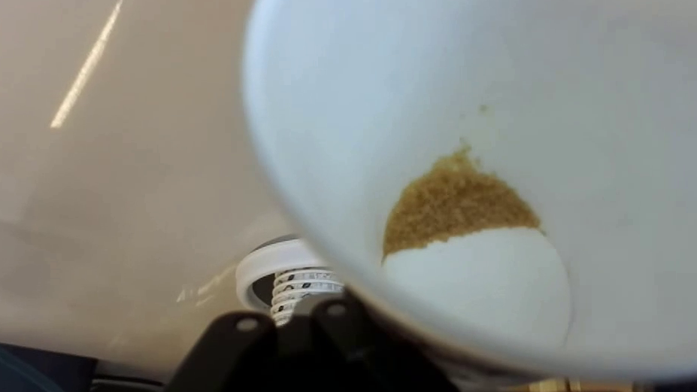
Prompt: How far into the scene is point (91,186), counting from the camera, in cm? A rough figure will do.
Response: 49 centimetres

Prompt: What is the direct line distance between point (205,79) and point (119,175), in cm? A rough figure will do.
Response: 16 centimetres

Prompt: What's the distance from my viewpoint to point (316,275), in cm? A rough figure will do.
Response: 51 centimetres

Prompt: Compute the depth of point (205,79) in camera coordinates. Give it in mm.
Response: 360 millimetres

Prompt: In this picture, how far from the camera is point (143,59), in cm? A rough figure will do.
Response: 35 centimetres

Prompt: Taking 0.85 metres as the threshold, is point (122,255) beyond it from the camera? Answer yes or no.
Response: no

